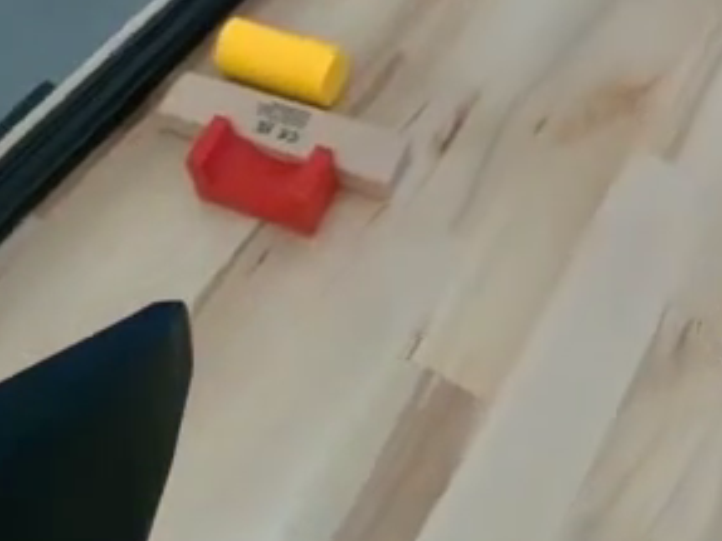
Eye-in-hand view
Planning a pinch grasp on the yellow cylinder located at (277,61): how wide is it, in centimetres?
3.1 cm

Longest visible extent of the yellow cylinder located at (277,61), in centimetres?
6.9 cm

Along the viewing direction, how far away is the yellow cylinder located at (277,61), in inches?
15.9 in

